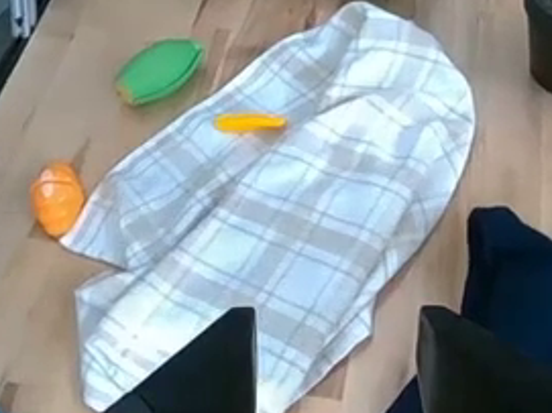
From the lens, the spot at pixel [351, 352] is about 19.4 in away.
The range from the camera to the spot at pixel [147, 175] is 23.8 in.
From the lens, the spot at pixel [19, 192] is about 24.6 in away.
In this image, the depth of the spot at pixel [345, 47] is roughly 23.9 in.
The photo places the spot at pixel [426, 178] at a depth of 21.2 in.
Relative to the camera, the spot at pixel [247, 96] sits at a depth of 25.1 in.
